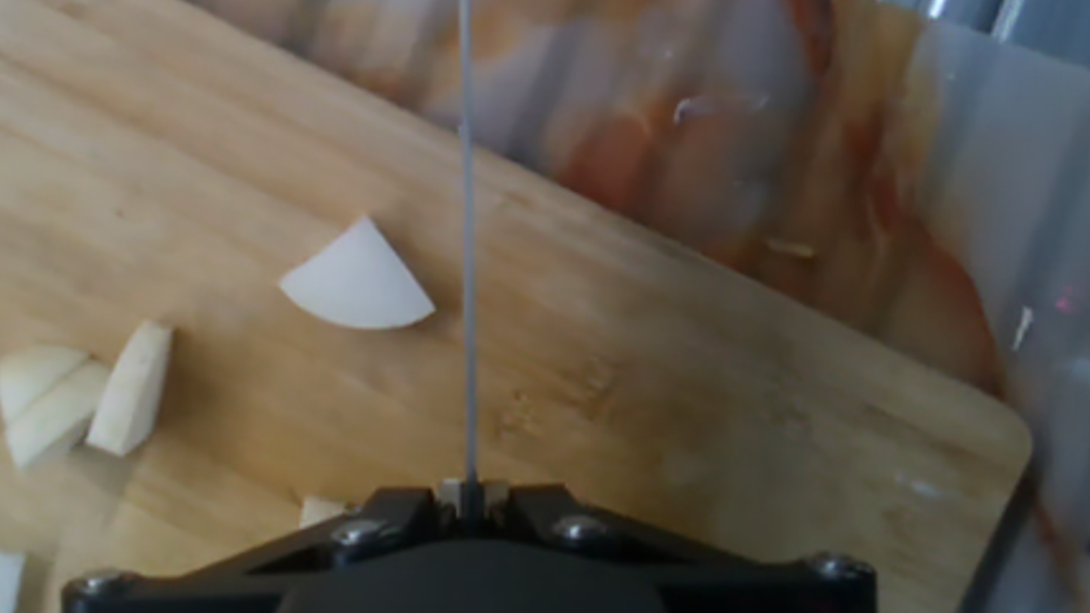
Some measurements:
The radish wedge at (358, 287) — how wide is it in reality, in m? About 0.027 meters across.
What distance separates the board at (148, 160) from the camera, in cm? 34.1 centimeters, roughly.
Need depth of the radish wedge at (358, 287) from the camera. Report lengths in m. Close to 0.332 meters.
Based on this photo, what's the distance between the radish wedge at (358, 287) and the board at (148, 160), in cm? That's roughly 7.4 centimeters.
